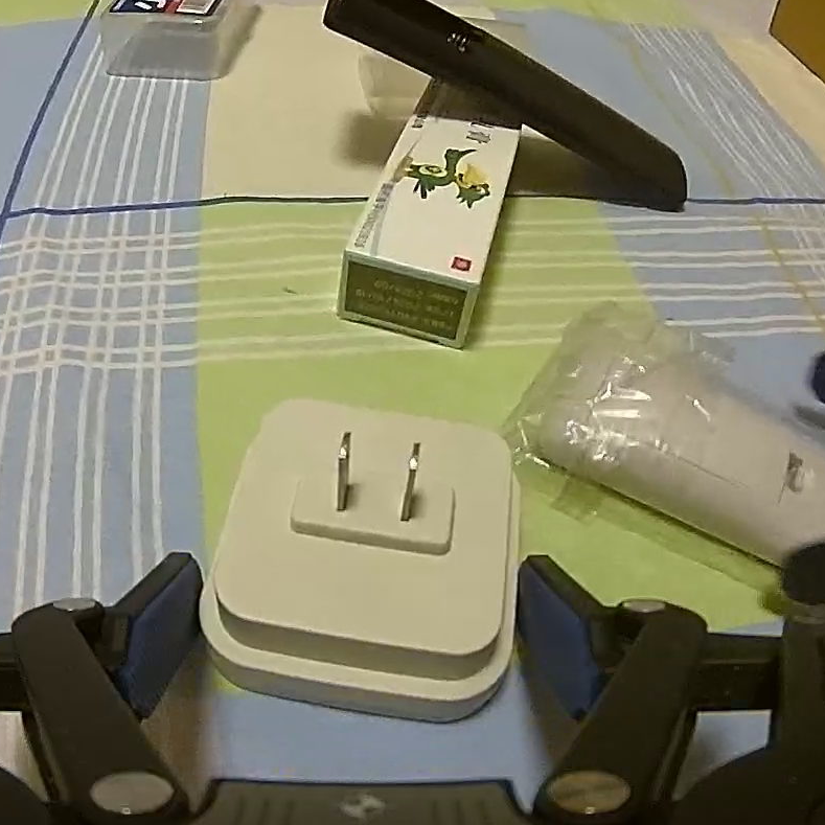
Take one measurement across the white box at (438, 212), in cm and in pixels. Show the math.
Physical span ≈ 3.7 cm
Edges: (371, 195), (495, 228)
Apparent span = √((495 - 371)² + (228 - 195)²) = 128 px
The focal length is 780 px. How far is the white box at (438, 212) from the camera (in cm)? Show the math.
Distance = focal length × physical span / apparent span = 780 × 3.7 / 128 = 22.5 cm
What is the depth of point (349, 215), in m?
0.260
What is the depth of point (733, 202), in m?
0.288
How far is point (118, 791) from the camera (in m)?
0.060
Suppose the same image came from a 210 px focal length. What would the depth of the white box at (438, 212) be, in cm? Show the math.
Distance = focal length × physical span / apparent span = 210 × 3.7 / 128 = 6.1 cm
